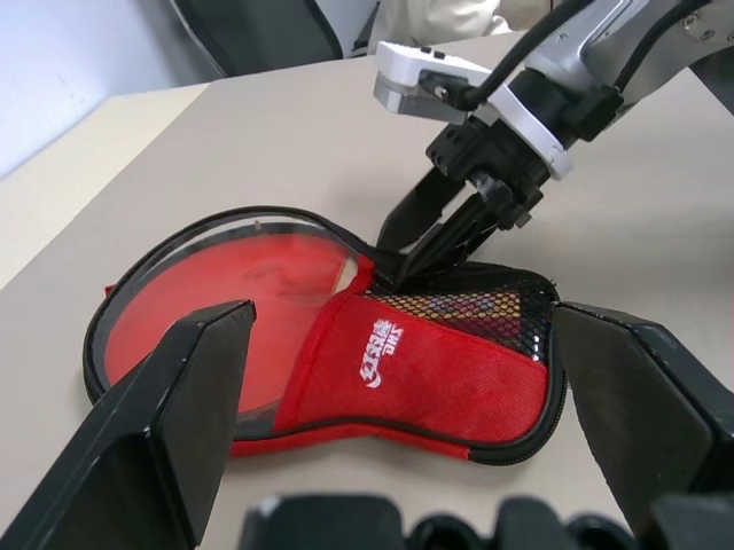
- depth check: point (470, 92) vs point (162, 140), which is farther
= point (162, 140)
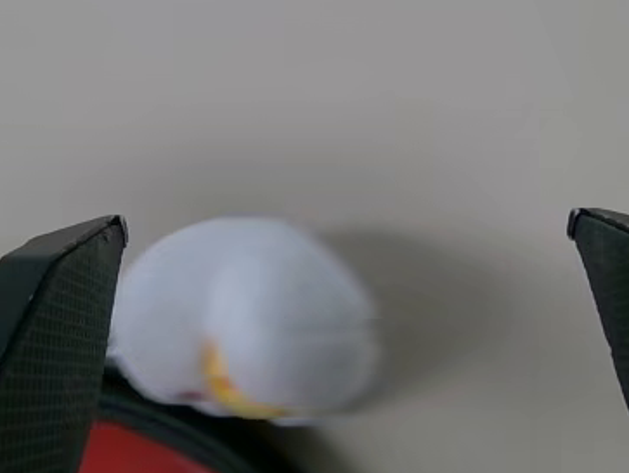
- depth check: point (213, 470) vs point (77, 302), which is farther
= point (213, 470)
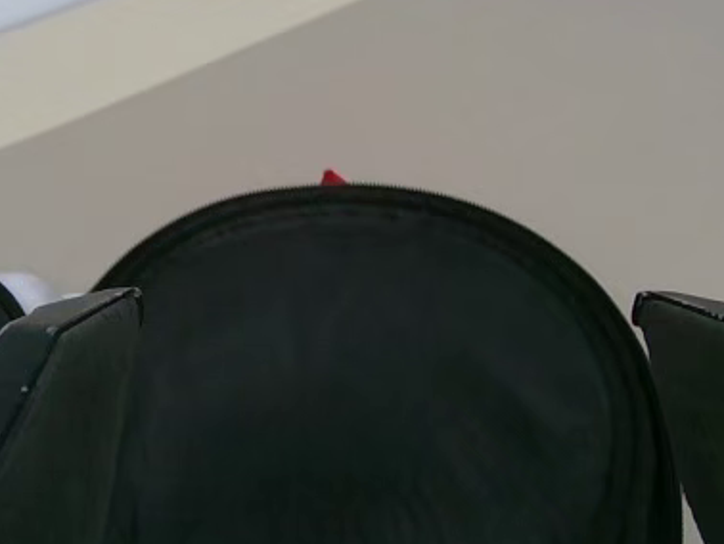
- depth check: point (508, 412) vs point (179, 228), which is farther
= point (179, 228)
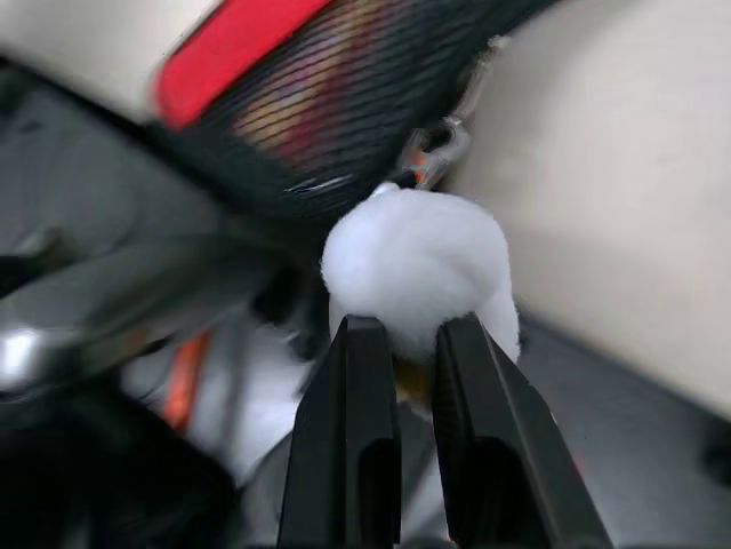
- depth check: point (343, 297) vs point (364, 71), which is farther
= point (364, 71)
